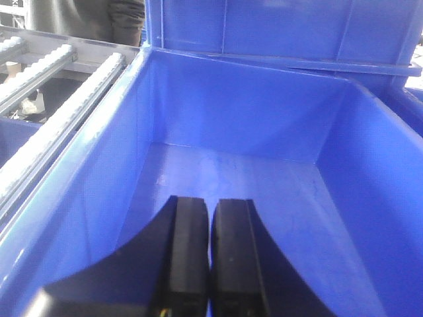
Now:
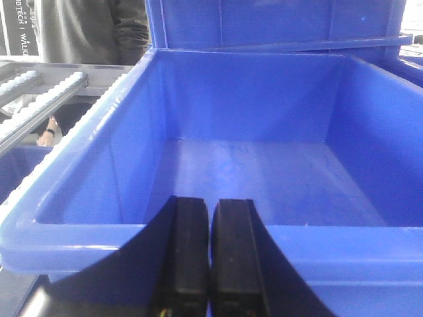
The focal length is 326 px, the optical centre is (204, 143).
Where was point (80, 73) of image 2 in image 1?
[68, 46]
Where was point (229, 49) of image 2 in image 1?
[229, 57]
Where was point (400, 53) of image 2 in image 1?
[407, 85]
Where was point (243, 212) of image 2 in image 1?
on the gripper
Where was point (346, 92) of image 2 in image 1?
[345, 120]
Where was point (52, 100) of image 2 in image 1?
[34, 77]
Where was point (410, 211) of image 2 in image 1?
[395, 270]
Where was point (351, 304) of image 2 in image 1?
out of view
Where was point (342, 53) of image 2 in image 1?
[347, 75]
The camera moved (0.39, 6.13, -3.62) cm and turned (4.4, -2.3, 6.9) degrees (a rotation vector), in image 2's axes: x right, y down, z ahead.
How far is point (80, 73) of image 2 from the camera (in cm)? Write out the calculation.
Same point in image 1: (68, 46)
Lens distortion: small
Corrected for the turn = (68, 46) rotated by (-4.4, 2.3, -6.9) degrees = (77, 90)
Shift in y = 90 - 73 = 17 px
Pixels from centre = 90 - 143 = -53 px
Depth = (focal length · move down - pixels from centre · move ahead) / shift = (326 · 6.13 - (-53) · (-3.62)) / 17 = (1998.38 - 191.86) / 17 = 1806.52 / 17 = 106.3 cm
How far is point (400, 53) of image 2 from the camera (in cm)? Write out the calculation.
Same point in image 1: (407, 85)
Lens distortion: small
Corrected for the turn = (407, 85) rotated by (-4.4, 2.3, -6.9) degrees = (416, 84)
Shift in y = 84 - 53 = 31 px
Pixels from centre = 84 - 143 = -59 px
Depth = (focal length · move down - pixels from centre · move ahead) / shift = (326 · 6.13 - (-59) · (-3.62)) / 31 = (1998.38 - 213.58) / 31 = 1784.8 / 31 = 57.6 cm
